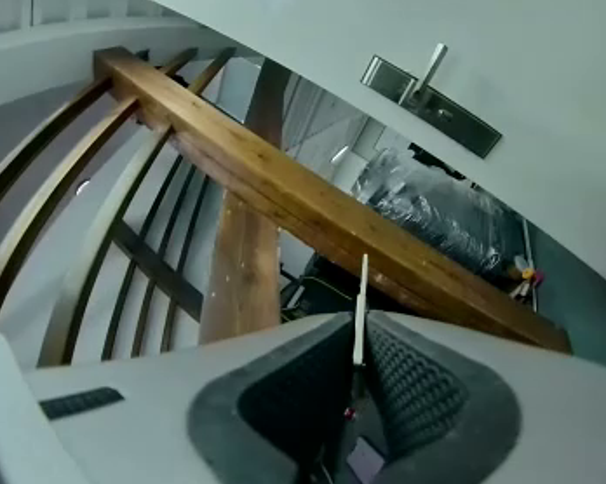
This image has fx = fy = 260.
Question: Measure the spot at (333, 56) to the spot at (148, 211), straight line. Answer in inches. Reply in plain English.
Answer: distance from the spot at (333, 56) to the spot at (148, 211) is roughly 89.3 in

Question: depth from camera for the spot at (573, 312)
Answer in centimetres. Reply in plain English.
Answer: The spot at (573, 312) has a depth from the camera of 75.9 cm.

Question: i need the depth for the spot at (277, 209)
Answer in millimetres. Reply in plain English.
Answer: In camera coordinates, the spot at (277, 209) has a depth of 845 mm.

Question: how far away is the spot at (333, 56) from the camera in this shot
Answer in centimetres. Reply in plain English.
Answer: Measured from the camera, the spot at (333, 56) is 52.0 cm away.

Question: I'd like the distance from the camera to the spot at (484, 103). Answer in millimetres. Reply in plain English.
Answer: The camera is separated from the spot at (484, 103) by 420 mm.

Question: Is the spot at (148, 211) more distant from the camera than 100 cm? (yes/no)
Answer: yes

